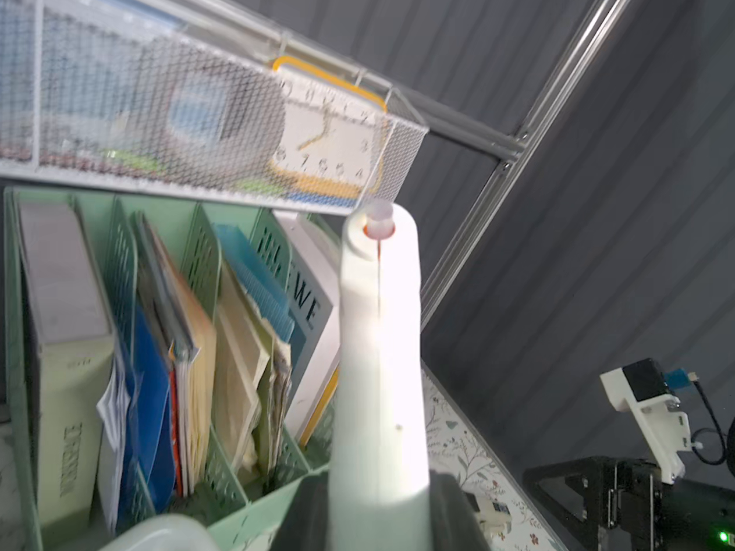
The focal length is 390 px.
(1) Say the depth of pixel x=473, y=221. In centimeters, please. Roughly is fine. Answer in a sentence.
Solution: Seen from the camera, pixel x=473, y=221 lies at a depth of 81 centimeters.
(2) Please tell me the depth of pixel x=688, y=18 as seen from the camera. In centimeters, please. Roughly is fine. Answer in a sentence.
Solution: The depth of pixel x=688, y=18 is 57 centimeters.
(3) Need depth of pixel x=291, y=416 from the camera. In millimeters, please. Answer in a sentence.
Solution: The z-distance from the camera to pixel x=291, y=416 is 510 millimeters.
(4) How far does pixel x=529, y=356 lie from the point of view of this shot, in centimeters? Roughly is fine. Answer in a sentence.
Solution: Pixel x=529, y=356 is at a depth of 76 centimeters.
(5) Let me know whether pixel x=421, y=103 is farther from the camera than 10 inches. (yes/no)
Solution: Yes.
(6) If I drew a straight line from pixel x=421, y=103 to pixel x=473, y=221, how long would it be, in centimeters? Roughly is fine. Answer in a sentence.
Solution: A straight line from pixel x=421, y=103 to pixel x=473, y=221 would be 34 centimeters long.
